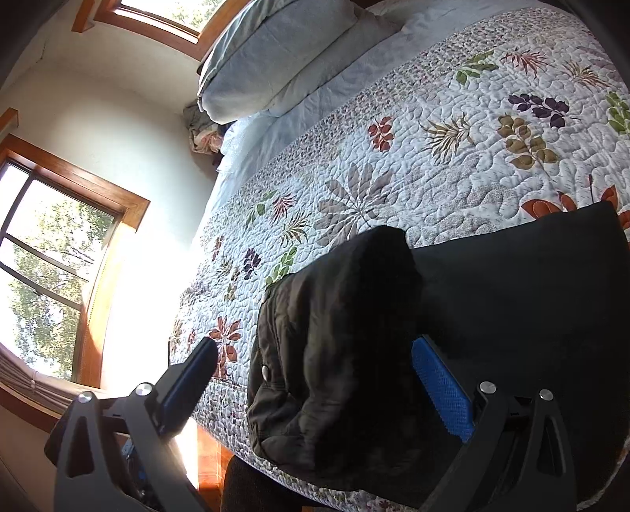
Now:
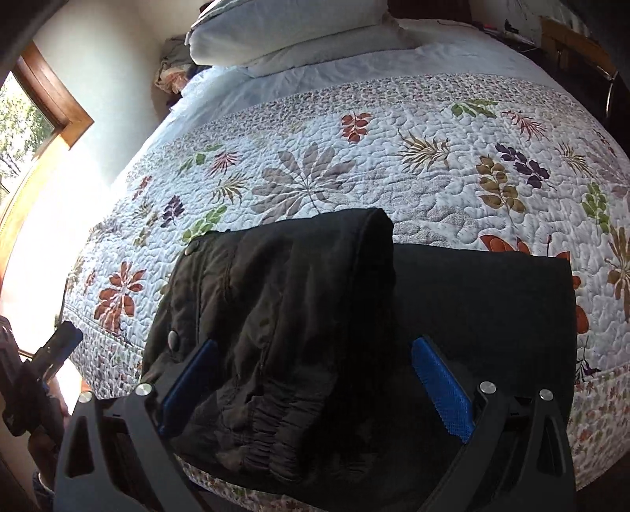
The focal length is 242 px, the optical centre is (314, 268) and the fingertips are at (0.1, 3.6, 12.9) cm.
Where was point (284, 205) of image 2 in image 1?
[343, 232]
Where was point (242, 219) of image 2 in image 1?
[312, 255]
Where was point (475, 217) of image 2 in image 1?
[511, 187]
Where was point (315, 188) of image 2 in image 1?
[365, 208]
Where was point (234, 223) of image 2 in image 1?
[305, 261]
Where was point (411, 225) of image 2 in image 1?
[455, 217]
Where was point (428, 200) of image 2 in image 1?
[465, 185]
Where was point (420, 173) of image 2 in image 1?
[451, 160]
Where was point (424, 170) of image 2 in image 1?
[453, 155]
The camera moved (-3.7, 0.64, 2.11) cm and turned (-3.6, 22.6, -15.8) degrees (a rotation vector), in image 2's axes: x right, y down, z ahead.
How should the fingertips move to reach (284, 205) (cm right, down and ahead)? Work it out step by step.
Match in image 1: (343, 232)
Lens distortion: too large to triangulate
Estimated depth ≈ 32.6 cm
Right of the camera ≈ -4.2 cm
Down from the camera ≈ -8.7 cm
From the fingertips = (right, down, depth) - fingertips = (-4.2, -8.7, 32.6) - (0.1, 3.6, 12.9) = (-4.3, -12.3, 19.7) cm
Would the fingertips close on that exact spot? no
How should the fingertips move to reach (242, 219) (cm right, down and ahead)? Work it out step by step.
Match in image 1: (312, 255)
Lens distortion: too large to triangulate
Estimated depth ≈ 33.9 cm
Right of the camera ≈ -10.6 cm
Down from the camera ≈ -7.1 cm
From the fingertips = (right, down, depth) - fingertips = (-10.6, -7.1, 33.9) - (0.1, 3.6, 12.9) = (-10.7, -10.7, 21.0) cm
Would the fingertips close on that exact spot? no
